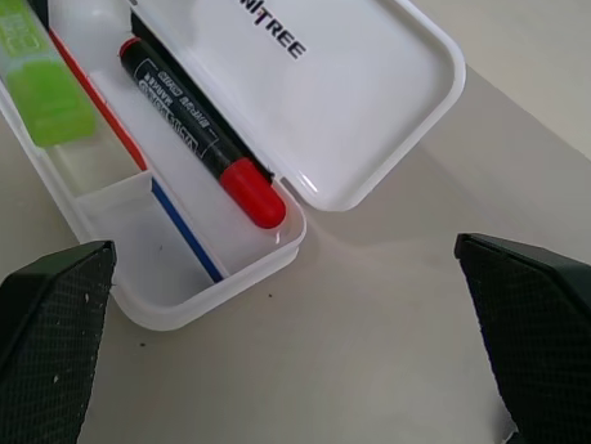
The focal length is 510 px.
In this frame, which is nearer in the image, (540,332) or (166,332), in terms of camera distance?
(540,332)

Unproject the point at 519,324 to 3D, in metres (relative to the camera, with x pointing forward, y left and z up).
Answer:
(0.084, -0.035, -0.016)

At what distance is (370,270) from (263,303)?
5.8 centimetres

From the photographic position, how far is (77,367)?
3.09 inches

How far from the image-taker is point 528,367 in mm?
81

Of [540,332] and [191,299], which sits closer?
[540,332]

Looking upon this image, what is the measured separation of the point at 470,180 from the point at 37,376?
0.28 m

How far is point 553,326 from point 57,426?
2.81 inches

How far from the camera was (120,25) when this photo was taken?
0.924 feet

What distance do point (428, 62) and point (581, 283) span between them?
144mm

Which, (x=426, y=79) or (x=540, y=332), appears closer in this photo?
(x=540, y=332)

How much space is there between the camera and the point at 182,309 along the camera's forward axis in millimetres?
184

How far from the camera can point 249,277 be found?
0.21 m

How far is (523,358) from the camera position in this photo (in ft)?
0.27

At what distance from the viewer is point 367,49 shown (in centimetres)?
21.3

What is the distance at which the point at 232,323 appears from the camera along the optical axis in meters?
0.21

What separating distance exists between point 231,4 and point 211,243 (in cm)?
12.0

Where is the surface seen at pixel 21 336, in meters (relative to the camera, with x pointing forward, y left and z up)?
(0.061, 0.034, -0.014)

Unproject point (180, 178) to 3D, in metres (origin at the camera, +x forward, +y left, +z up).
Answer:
(0.242, 0.056, 0.021)

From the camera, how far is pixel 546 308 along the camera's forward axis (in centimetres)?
7.7

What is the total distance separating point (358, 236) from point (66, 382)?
19.6 cm
